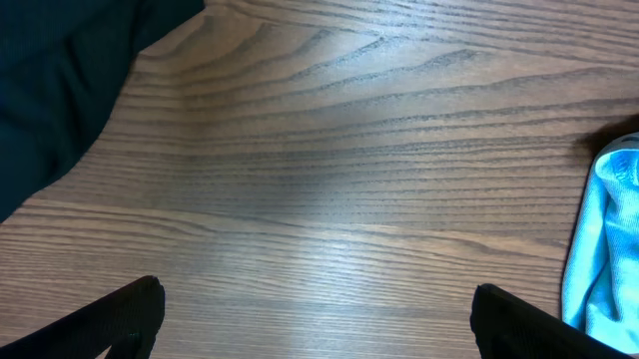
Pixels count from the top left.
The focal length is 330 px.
Along the gripper's own axes, the blue garment at (600,295) is offset from the fingertips by 0.213 metres to the right, 0.114 metres down and 0.110 metres forward.
Along the gripper's own axes, the black garment at (72,40) is offset from the fingertips by 0.120 metres to the left, 0.065 metres up and 0.099 metres forward.
